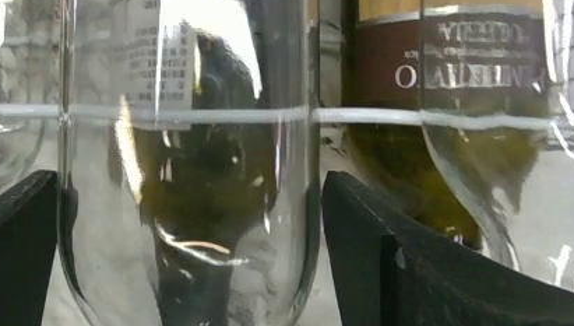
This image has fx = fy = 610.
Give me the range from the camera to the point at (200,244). The camera is 147 millimeters from the point at (200,244).
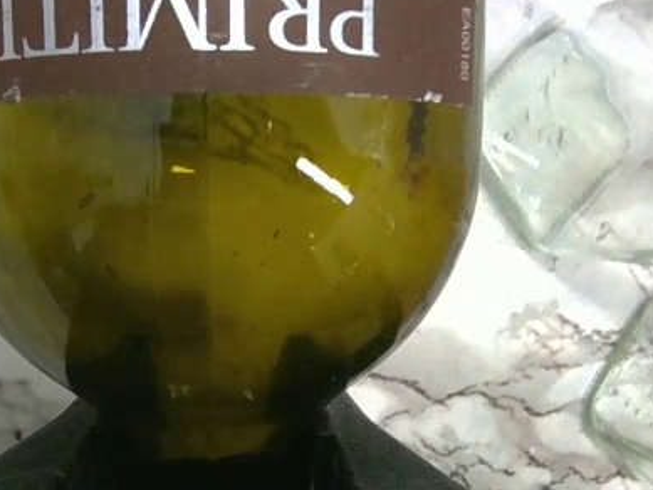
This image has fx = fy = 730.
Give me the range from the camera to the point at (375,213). The camera is 84 millimeters from the point at (375,213).
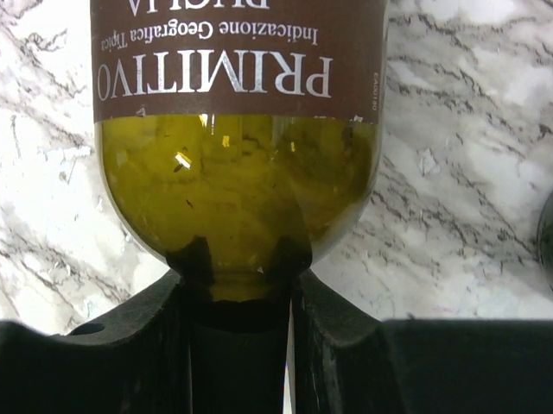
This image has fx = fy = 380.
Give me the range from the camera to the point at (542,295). The camera is 157 millimeters from the point at (542,295).
